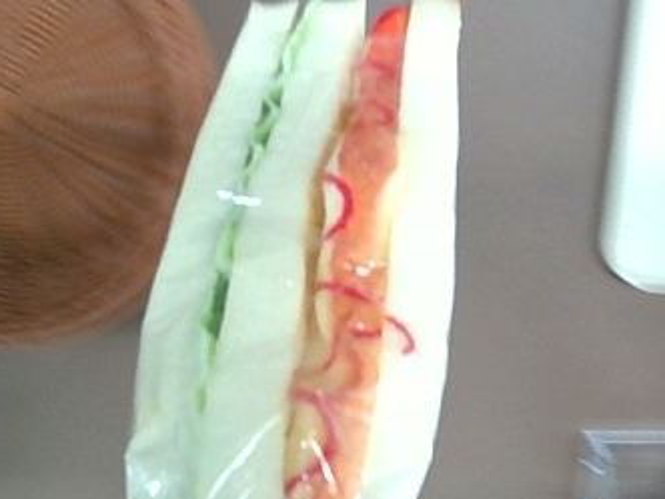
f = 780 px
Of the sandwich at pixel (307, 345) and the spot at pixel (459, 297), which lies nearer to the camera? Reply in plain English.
That's the sandwich at pixel (307, 345).
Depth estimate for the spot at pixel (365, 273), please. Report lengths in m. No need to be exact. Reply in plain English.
0.13 m.
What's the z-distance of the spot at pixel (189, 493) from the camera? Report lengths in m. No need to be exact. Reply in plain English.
It's roughly 0.12 m from the lens.
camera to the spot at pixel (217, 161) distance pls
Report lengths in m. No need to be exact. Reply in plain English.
About 0.15 m.
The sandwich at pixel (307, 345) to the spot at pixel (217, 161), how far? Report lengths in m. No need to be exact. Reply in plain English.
Around 0.04 m.
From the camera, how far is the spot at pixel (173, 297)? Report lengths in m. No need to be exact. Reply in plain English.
Looks like 0.14 m.
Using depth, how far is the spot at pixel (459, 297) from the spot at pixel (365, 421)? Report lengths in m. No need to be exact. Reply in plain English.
I get 0.42 m.
